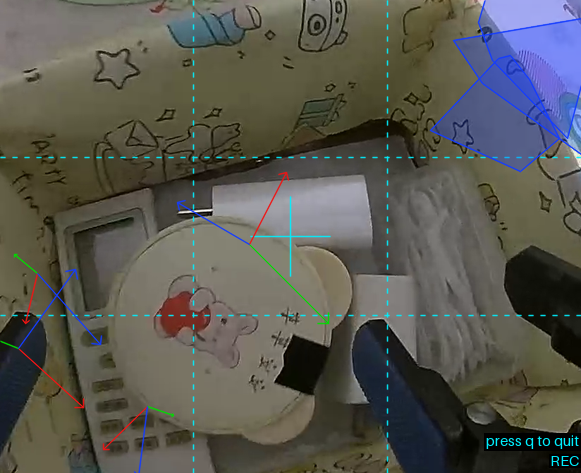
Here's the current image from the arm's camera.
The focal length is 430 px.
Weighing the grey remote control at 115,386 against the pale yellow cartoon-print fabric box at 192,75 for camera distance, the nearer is the pale yellow cartoon-print fabric box.
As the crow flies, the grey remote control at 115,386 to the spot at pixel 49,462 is 4.3 cm.
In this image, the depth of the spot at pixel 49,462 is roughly 10.7 cm.
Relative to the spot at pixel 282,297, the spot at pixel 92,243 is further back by 2.4 cm.
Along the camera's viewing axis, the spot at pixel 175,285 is 13.7 cm out.
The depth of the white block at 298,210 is 15.1 cm.
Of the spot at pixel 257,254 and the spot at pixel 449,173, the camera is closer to the spot at pixel 257,254.
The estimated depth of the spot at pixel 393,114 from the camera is 19.6 cm.
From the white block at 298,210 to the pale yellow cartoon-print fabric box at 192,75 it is 5.8 cm.
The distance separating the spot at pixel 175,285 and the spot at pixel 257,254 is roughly 2.8 cm.
